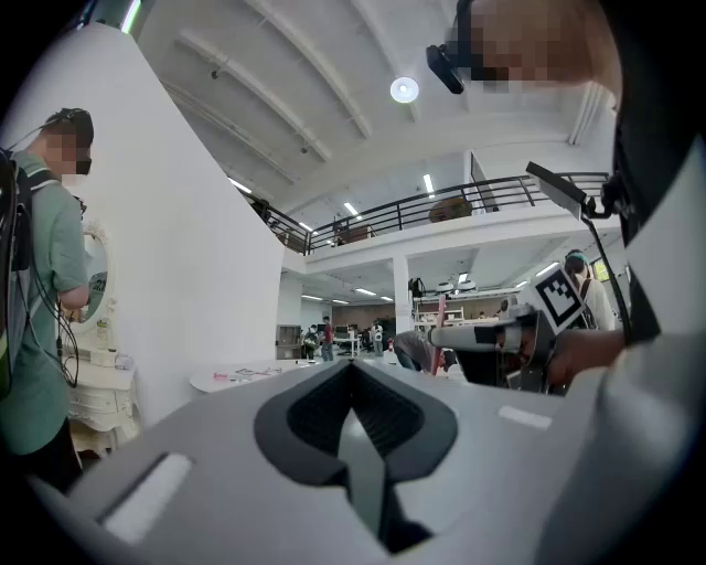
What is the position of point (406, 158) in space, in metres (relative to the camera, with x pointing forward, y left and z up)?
(3.545, -1.401, 3.191)

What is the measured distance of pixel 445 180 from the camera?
196.29 inches

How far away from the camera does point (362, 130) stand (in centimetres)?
376.1

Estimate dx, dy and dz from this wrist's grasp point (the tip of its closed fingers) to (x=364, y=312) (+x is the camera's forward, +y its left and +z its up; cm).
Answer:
(618.2, -49.7, -106.2)

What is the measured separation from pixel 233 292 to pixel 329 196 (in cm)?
611.1

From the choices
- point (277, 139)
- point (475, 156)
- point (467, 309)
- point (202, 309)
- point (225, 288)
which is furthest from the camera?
point (467, 309)

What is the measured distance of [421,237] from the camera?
2.816 metres

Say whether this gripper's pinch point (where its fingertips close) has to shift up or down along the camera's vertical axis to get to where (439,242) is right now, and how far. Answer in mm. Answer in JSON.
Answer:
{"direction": "up", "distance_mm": 778}

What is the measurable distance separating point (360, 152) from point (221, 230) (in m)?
4.725

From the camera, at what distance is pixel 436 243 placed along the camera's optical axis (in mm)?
2691

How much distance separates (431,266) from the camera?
4047 mm

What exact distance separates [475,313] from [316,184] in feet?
23.457

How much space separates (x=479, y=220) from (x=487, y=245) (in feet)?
1.486

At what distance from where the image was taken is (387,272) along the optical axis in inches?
182.93

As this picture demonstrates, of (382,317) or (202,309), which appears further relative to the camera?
(382,317)

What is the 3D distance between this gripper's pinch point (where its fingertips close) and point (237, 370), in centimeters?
146.3

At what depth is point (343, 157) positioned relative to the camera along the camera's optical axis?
14.678 ft

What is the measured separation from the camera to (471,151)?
2.909 meters

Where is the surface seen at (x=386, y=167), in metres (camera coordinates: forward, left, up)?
(3.773, -0.916, 3.031)

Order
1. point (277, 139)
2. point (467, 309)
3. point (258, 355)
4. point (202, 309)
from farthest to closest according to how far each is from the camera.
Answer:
1. point (467, 309)
2. point (277, 139)
3. point (258, 355)
4. point (202, 309)

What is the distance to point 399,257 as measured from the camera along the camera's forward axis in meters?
2.965

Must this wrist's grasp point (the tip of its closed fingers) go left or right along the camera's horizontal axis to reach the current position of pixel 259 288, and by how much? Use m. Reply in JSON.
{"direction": "left", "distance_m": 0.935}

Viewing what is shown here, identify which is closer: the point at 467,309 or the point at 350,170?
the point at 350,170

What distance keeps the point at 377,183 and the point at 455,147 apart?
314.2 centimetres

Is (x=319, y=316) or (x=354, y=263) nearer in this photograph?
(x=354, y=263)

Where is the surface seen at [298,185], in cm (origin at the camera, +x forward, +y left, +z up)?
(535.3, 190.0, 352.0)

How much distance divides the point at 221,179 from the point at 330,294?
203.30 inches
